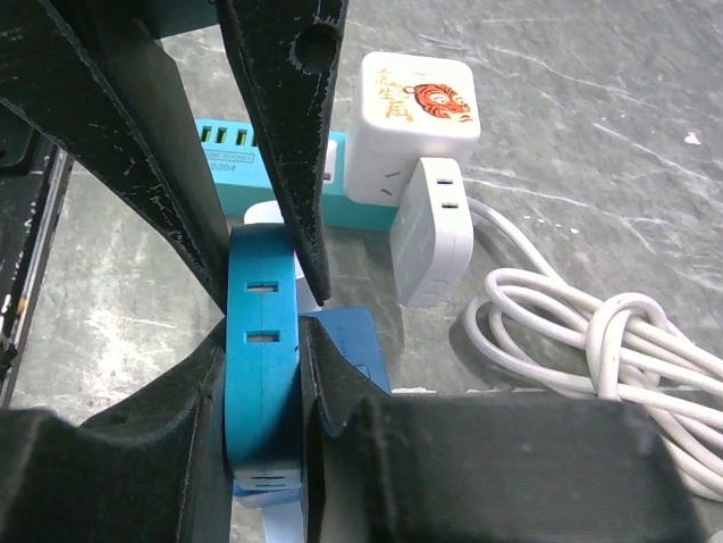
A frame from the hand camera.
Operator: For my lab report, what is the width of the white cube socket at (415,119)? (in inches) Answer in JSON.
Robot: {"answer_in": 2}
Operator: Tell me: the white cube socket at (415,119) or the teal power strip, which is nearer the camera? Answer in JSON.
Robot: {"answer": "white cube socket"}
